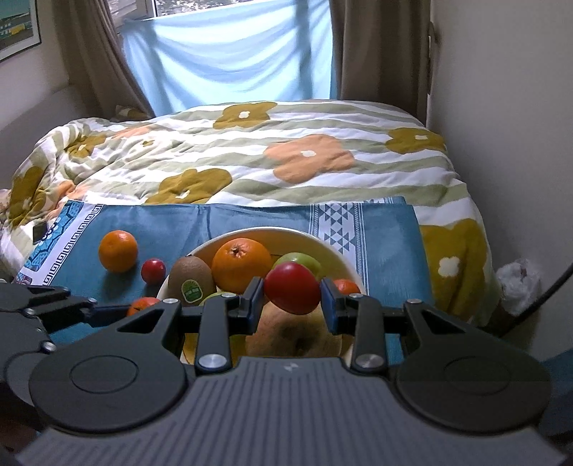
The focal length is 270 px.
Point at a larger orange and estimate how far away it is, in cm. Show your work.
Position in the image: (241, 259)
Edge pixels: (214, 282), (264, 246)
Span in pixels = √((264 − 214)² + (282 − 246)²) = 62 px
True span ≈ 5.9 cm
Depth = focal length × true span ÷ span in pixels = 270 × 5.9 ÷ 62 = 25.7 cm
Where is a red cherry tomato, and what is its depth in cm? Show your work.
Position in the image: (291, 287)
Edge pixels: (273, 269), (313, 309)
Span in pixels = √((313 − 273)² + (309 − 269)²) = 57 px
True span ≈ 3.0 cm
Depth = focal length × true span ÷ span in pixels = 270 × 3.0 ÷ 57 = 14.2 cm
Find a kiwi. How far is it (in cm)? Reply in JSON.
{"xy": [189, 284], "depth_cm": 23.1}
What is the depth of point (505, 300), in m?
0.499
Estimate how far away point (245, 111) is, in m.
1.136
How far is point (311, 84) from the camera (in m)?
1.418
